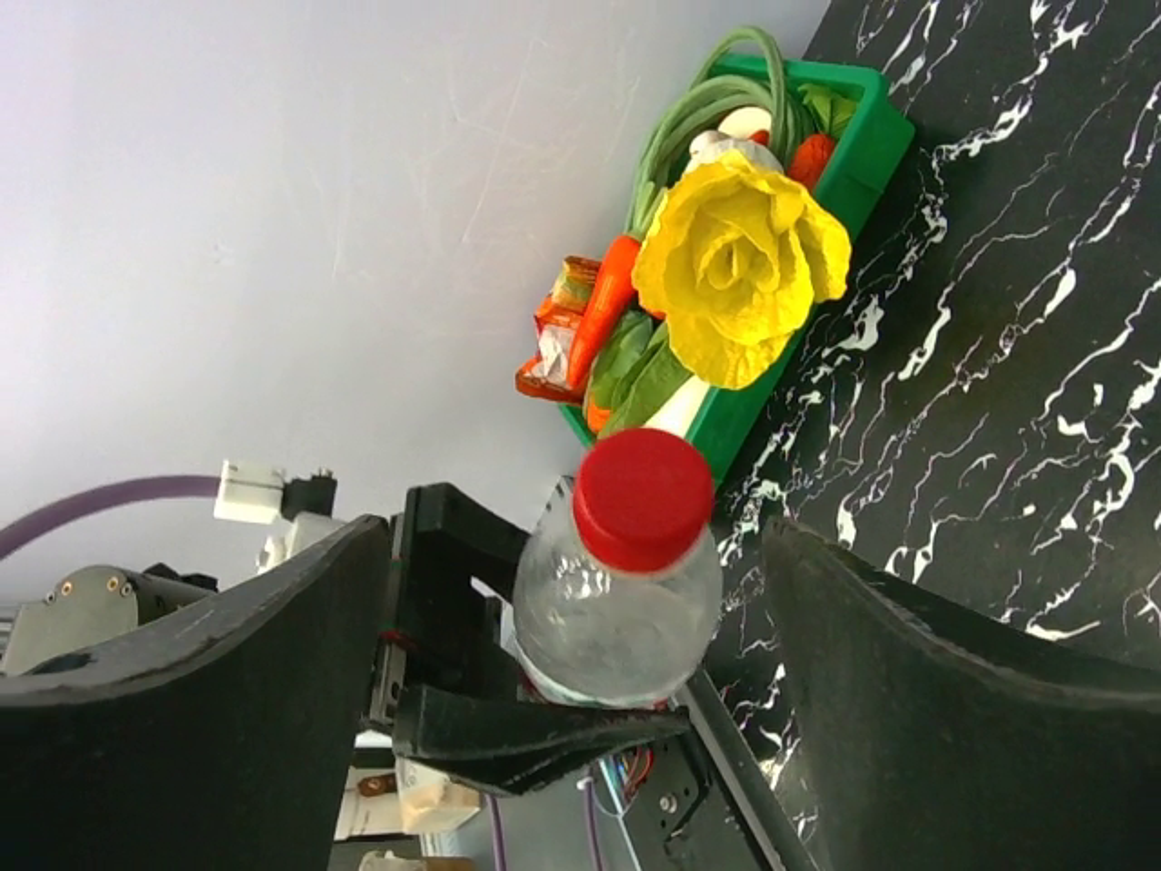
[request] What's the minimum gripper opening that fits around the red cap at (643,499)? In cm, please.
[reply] About 3.0 cm.
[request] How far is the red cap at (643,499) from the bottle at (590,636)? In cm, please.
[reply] About 7.0 cm.
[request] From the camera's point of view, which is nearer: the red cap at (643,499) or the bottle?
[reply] The red cap.
